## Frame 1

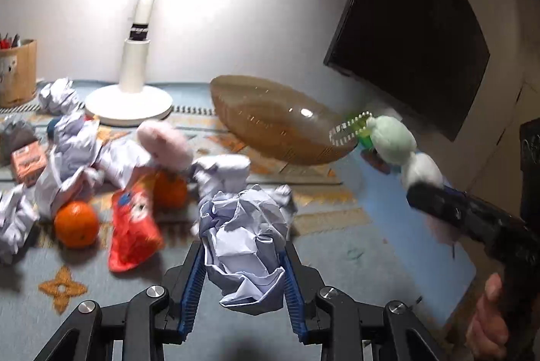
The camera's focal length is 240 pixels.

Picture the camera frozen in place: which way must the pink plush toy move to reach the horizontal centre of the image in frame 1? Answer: Right
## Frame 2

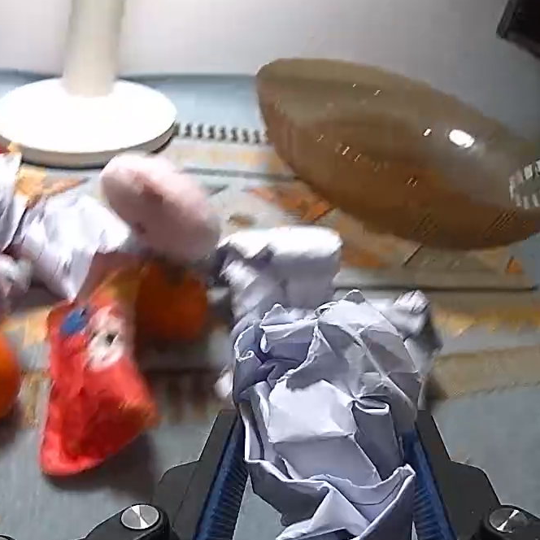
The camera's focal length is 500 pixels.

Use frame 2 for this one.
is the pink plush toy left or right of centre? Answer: Left
